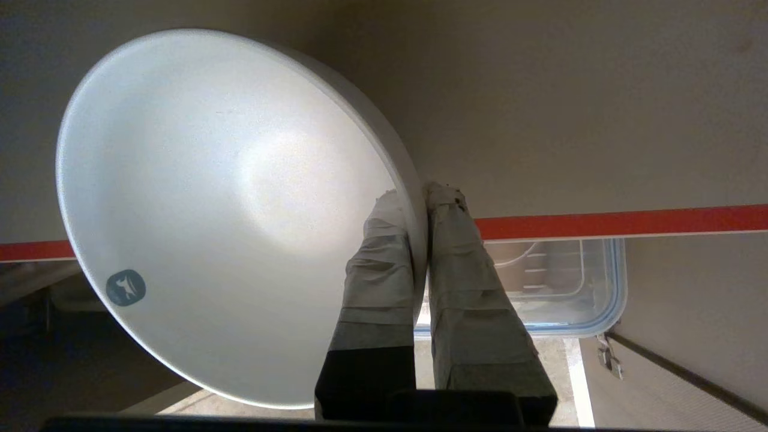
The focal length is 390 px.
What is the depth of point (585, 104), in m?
0.17
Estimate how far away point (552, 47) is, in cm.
17.5
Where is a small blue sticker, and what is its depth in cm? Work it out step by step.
Pixel: (126, 288)
Endpoints: (119, 272), (132, 304)
Apparent span = sqrt((132 - 119)^2 + (304 - 272)^2) = 35 px
True span ≈ 1.2 cm
Depth = focal length * true span / apparent span = 390 * 1.2 / 35 = 13.4 cm
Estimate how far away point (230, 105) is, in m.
0.14
